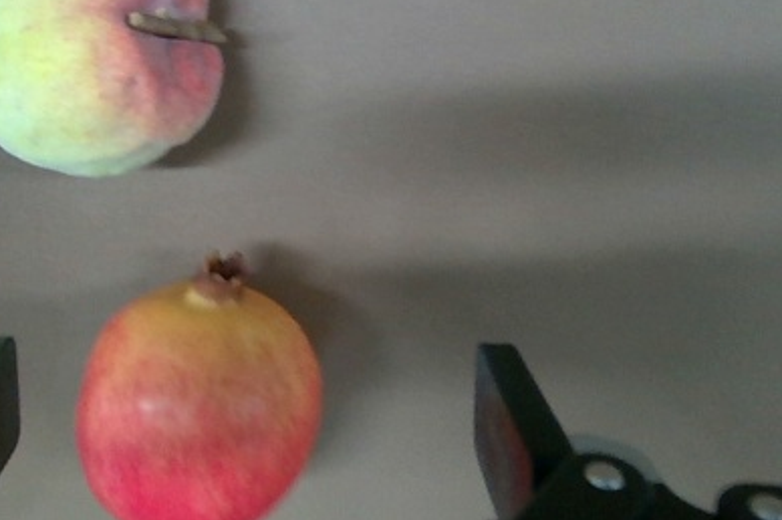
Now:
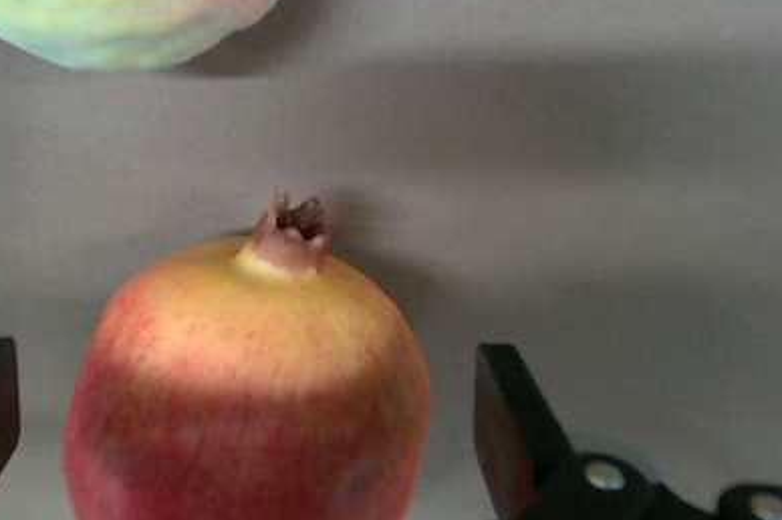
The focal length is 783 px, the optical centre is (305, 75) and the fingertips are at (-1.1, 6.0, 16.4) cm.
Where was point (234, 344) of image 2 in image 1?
[176, 350]
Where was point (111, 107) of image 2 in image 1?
[102, 196]
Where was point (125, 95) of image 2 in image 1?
[113, 183]
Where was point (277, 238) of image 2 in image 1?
[207, 280]
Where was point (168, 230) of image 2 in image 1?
[147, 276]
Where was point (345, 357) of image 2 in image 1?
[249, 356]
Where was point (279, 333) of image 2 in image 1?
[205, 342]
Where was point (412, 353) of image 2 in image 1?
[301, 351]
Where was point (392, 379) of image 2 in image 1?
[282, 370]
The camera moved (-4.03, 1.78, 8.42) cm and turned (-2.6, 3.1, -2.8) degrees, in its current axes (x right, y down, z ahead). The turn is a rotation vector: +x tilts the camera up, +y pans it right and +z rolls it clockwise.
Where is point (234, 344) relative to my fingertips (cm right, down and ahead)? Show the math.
Match in image 1: (176, 350)
Lens distortion: small
Without the rotation = (176, 350) rotated by (2.6, -3.1, 2.8) degrees = (122, 306)
Disparity in x = 122 - 234 = -112 px
Pixels from centre = 122 - 305 = -183 px
Depth = (focal length · move right - pixels from centre · move ahead) / disparity = (783 · (-4.03) - (-183) · 8.42) / (-112) = (-3155.49 - (-1540.86)) / (-112) = -1614.63 / (-112) = 14.4 cm
Right of the camera = (x - centre x) · depth / focal length = (234 - 305) · 14.4 / 783 = -1.3 cm
Down from the camera = (y - centre y) · depth / focal length = (344 - 75) · 14.4 / 783 = 4.9 cm
From the fingertips = (right, down, depth) - fingertips = (-1.3, 4.9, 14.4) - (-1.1, 6.0, 16.4) = (-0.2, -1.1, -2.0) cm
Would the fingertips close on that exact spot? maybe
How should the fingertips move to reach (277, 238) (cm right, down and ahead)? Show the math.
Match in image 1: (207, 280)
Lens distortion: small
Without the rotation = (207, 280) rotated by (2.6, -3.1, 2.8) degrees = (156, 238)
Disparity in x = 156 - 277 = -121 px
Pixels from centre = 156 - 305 = -149 px
Depth = (focal length · move right - pixels from centre · move ahead) / disparity = (783 · (-4.03) - (-149) · 8.42) / (-121) = (-3155.49 - (-1254.58)) / (-121) = -1900.91 / (-121) = 15.7 cm
Right of the camera = (x - centre x) · depth / focal length = (277 - 305) · 15.7 / 783 = -0.6 cm
Down from the camera = (y - centre y) · depth / focal length = (238 - 75) · 15.7 / 783 = 3.3 cm
From the fingertips = (right, down, depth) - fingertips = (-0.6, 3.3, 15.7) - (-1.1, 6.0, 16.4) = (0.5, -2.7, -0.7) cm
Would the fingertips close on that exact spot? no
